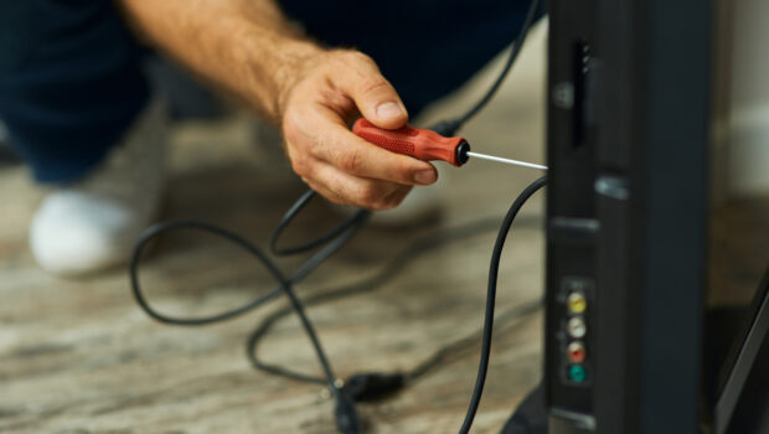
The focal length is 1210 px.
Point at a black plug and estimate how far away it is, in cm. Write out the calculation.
Pixel: (372, 386)
Endpoints: (342, 389), (404, 381)
Apparent size = sqrt((404 - 342)**2 + (389 - 381)**2) = 63 px
Real size ~ 4.3 cm
Distance from the camera = focal length * real size / apparent size = 1210 * 4.3 / 63 = 82.6 cm
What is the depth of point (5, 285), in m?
1.07
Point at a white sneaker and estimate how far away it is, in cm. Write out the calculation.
Pixel: (104, 203)
Endpoints: (47, 270), (166, 125)
Apparent size = sqrt((166 - 47)**2 + (270 - 125)**2) = 188 px
Real size ~ 17.4 cm
Distance from the camera = focal length * real size / apparent size = 1210 * 17.4 / 188 = 112.0 cm
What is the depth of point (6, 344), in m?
0.95
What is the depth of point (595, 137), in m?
0.58
